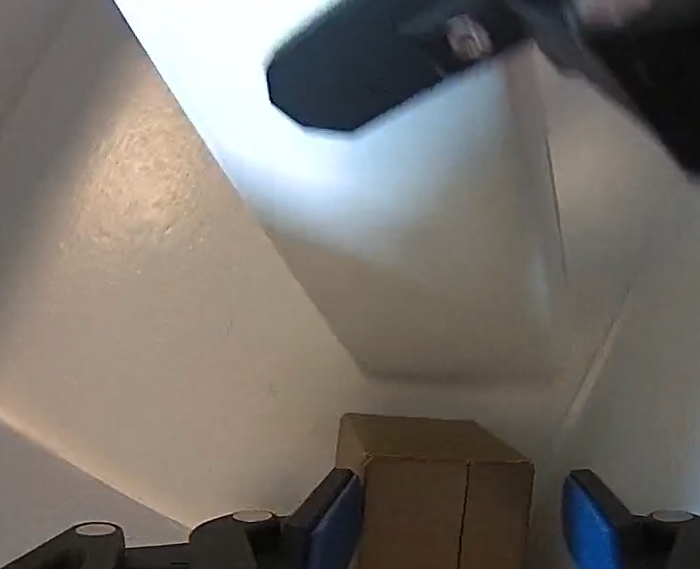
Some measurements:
Query: Which one's nearer, the spot at (85, 542) or the spot at (430, 558)?
A: the spot at (430, 558)
B: the spot at (85, 542)
Result: B
Query: Which one's nearer, the spot at (421, 512) or the spot at (118, 223)?
A: the spot at (118, 223)
B: the spot at (421, 512)
Result: B
Query: Which one's nearer, the spot at (593, 540) or the spot at (98, 362)?
A: the spot at (98, 362)
B: the spot at (593, 540)
Result: B
Query: What distance is the spot at (67, 364) from the camera at?
A: 42.0 cm
B: 19.7 cm
C: 89.4 cm
Result: B
Query: Not the pixel distance, the real one: how far is the spot at (421, 512) from the spot at (67, 364)?
A: 11.6 cm
B: 21.7 cm
Result: A
Query: How far off is the spot at (593, 540) from the spot at (118, 223)?
A: 9.1 cm
B: 14.8 cm
C: 39.4 cm
D: 24.2 cm
Result: B
